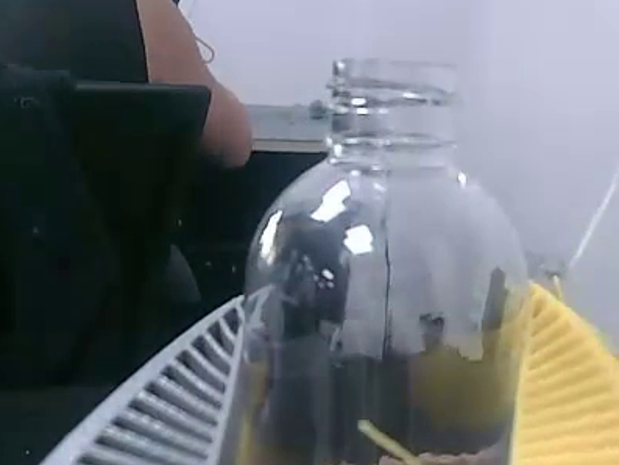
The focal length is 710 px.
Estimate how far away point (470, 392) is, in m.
0.100
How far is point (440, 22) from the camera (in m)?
1.743
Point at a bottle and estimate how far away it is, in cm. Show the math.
Location: (385, 272)
Edge pixels: (245, 308), (524, 308)
Span in the image = 524 - 245 = 279 px
Real span ≈ 4.2 cm
Depth = focal length × real span / span in the image = 710 × 4.2 / 279 = 10.7 cm
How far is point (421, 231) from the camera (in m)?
0.100
